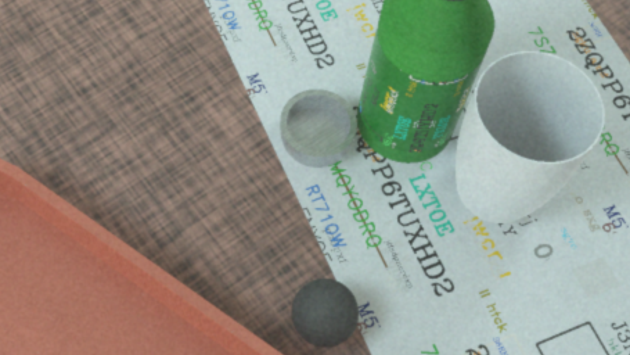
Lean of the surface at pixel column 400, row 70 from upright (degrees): 0°
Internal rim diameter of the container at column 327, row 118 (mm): 38 millimetres
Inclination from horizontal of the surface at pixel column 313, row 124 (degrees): 0°
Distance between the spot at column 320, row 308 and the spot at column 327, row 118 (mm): 135 millimetres
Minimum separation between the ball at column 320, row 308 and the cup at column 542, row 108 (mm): 88 millimetres
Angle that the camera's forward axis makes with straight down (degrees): 26°
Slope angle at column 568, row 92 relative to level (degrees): 89°
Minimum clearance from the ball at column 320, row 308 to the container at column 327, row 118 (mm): 75 millimetres
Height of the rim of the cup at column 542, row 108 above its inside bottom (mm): 96 millimetres
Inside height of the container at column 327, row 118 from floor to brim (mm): 14 millimetres
